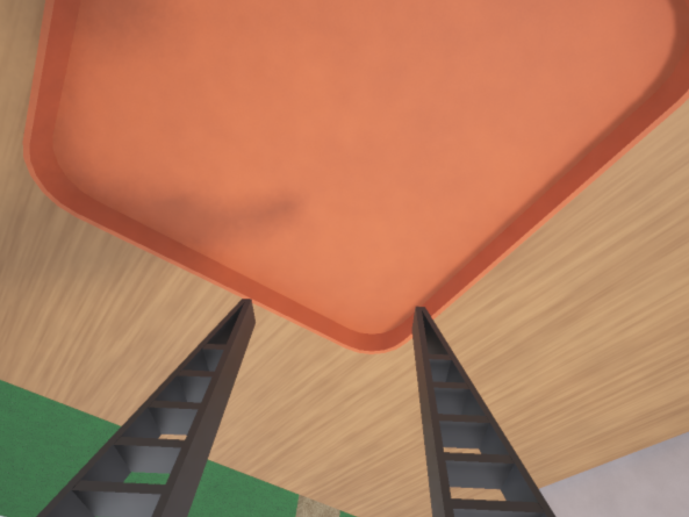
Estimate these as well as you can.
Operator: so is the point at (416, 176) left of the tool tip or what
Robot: no
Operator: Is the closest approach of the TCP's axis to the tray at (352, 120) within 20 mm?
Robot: no
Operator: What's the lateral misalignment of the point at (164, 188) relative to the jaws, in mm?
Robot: left 130 mm
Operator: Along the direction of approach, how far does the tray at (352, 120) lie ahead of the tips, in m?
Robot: 0.128 m
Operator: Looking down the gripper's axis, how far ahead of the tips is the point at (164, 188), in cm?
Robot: 12.9 cm
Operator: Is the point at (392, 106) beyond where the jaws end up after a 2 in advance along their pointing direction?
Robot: yes
